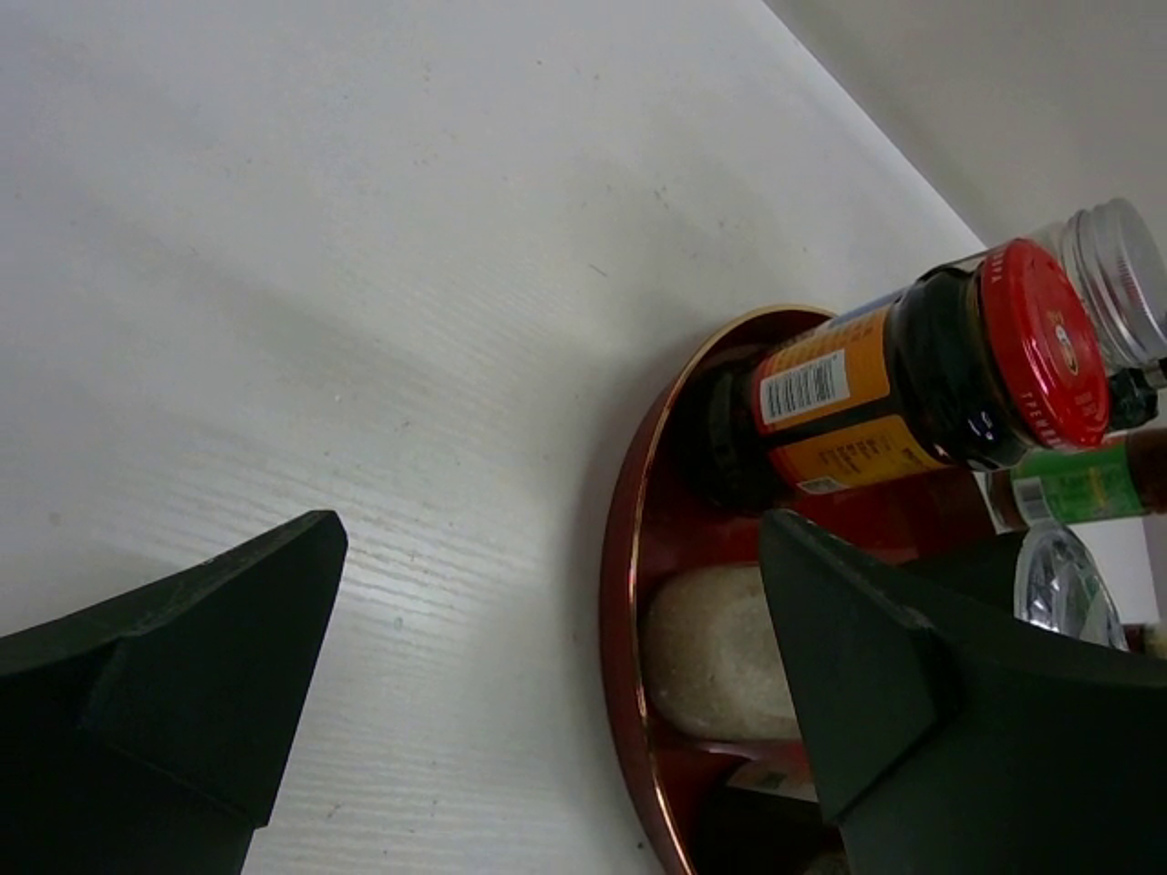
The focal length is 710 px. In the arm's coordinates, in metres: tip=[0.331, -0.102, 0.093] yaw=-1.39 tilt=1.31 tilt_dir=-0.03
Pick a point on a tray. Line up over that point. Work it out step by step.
Tray: pixel (662, 533)
Spot straight below the gripper: (381, 578)
Gap right in the picture ≈ 0.112 m
Gap up in the picture ≈ 0.029 m
Picture right, in the arm's axes = (cos(yaw), sin(yaw)) = (cos(-1.39), sin(-1.39)) = (0.180, -0.984)
Picture up, in the arm's axes = (-sin(yaw), cos(yaw)) = (0.984, 0.180)
Move = gap right × picture right + gap up × picture up = 0.112 × (0.180, -0.984) + 0.029 × (0.984, 0.180) = (0.049, -0.105) m
Target = tip + move = (0.331, -0.102) + (0.049, -0.105) = (0.380, -0.207) m
Length of the move = √(0.049² + (-0.105)²) = 0.116 m
Lined up before the move (within 0.02 m)? 0.116 ≥ 0.02, so no
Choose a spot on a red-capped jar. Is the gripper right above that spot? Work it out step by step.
Red-capped jar: pixel (970, 369)
Spot straight below the gripper: (381, 578)
Gap right in the picture ≈ 0.115 m
Gap up in the picture ≈ 0.054 m
Picture right, in the arm's axes = (cos(yaw), sin(yaw)) = (cos(-1.39), sin(-1.39)) = (0.180, -0.984)
Picture up, in the arm's axes = (-sin(yaw), cos(yaw)) = (0.984, 0.180)
Move = gap right × picture right + gap up × picture up = 0.115 × (0.180, -0.984) + 0.054 × (0.984, 0.180) = (0.074, -0.103) m
Target = tip + move = (0.331, -0.102) + (0.074, -0.103) = (0.405, -0.205) m
Length of the move = √(0.074² + (-0.103)²) = 0.127 m
Lined up (within 0.02 m)? 0.127 ≥ 0.02, so no
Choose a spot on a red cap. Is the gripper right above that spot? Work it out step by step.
Red cap: pixel (1043, 341)
Spot straight below the gripper: (381, 578)
Gap right in the picture ≈ 0.124 m
Gap up in the picture ≈ 0.059 m
Picture right, in the arm's axes = (cos(yaw), sin(yaw)) = (cos(-1.39), sin(-1.39)) = (0.180, -0.984)
Picture up, in the arm's axes = (-sin(yaw), cos(yaw)) = (0.984, 0.180)
Move = gap right × picture right + gap up × picture up = 0.124 × (0.180, -0.984) + 0.059 × (0.984, 0.180) = (0.080, -0.111) m
Target = tip + move = (0.331, -0.102) + (0.080, -0.111) = (0.411, -0.213) m
Length of the move = √(0.080² + (-0.111)²) = 0.137 m
Lined up (within 0.02 m)? 0.137 ≥ 0.02, so no
